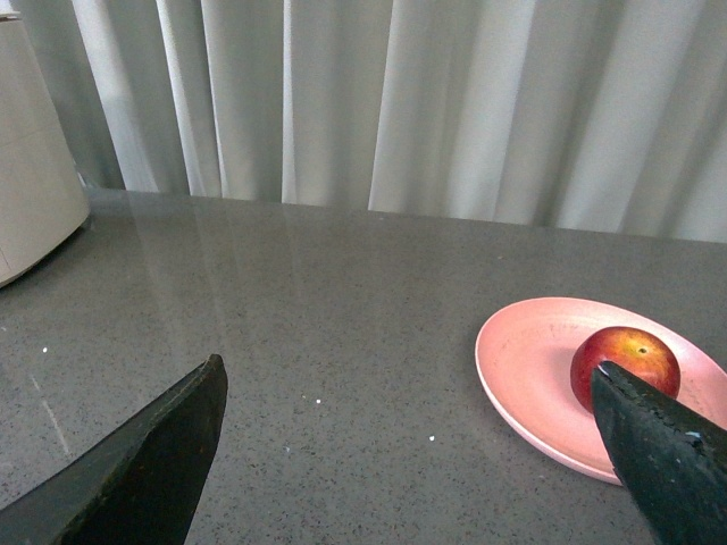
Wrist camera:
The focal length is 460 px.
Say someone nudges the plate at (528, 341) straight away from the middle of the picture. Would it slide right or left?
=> right
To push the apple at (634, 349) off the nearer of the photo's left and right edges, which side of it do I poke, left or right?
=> left
